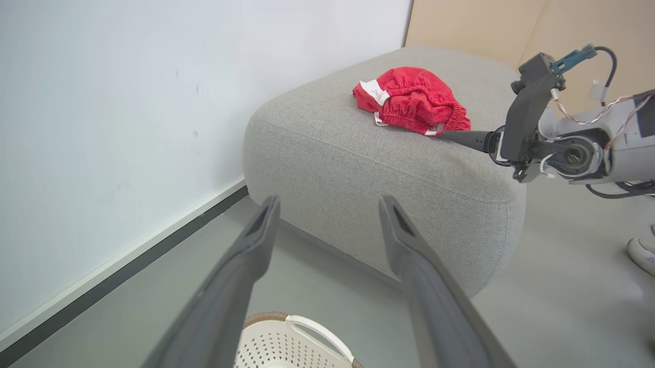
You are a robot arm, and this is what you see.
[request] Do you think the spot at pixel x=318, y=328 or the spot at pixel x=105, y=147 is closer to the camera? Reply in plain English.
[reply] Looks like the spot at pixel x=318, y=328.
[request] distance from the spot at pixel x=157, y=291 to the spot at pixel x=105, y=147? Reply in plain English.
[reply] About 312mm apart.
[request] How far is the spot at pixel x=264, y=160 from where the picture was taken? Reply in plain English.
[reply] 499mm or so.
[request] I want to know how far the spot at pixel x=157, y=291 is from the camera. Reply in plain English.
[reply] About 518mm from the camera.
